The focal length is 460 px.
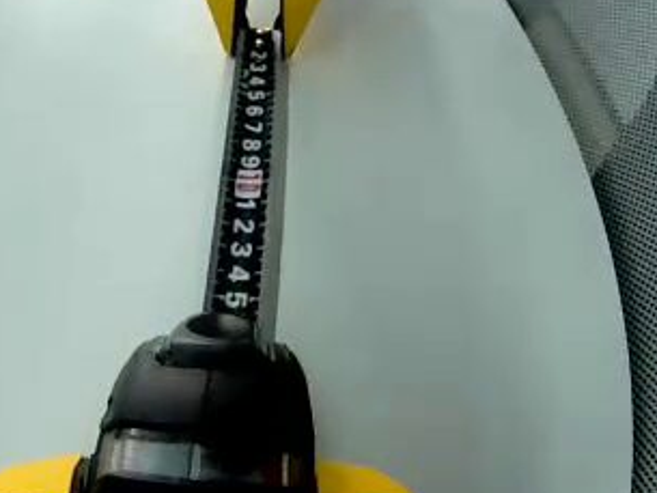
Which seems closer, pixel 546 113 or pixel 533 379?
pixel 533 379

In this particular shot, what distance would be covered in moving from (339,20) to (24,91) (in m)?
0.20

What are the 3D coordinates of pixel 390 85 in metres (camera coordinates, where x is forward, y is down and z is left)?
(0.252, -0.092, -0.040)

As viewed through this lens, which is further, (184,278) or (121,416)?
(184,278)

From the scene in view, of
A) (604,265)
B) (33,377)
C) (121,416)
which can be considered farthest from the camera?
(604,265)

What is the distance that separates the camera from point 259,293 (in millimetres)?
171

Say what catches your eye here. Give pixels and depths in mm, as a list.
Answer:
- blade (244, 190): 190 mm

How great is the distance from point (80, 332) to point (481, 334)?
16.8cm

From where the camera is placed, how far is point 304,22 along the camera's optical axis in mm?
216

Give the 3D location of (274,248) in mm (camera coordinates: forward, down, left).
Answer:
(185, 1, 22)

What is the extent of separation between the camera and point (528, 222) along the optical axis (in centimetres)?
22.5

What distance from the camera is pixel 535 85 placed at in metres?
0.29

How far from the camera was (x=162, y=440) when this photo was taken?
0.07 meters

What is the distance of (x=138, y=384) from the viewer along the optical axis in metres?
0.07

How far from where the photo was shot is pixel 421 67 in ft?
0.88

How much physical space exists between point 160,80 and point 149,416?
207 millimetres

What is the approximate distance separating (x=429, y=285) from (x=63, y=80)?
22.4cm

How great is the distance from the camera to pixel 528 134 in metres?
0.26
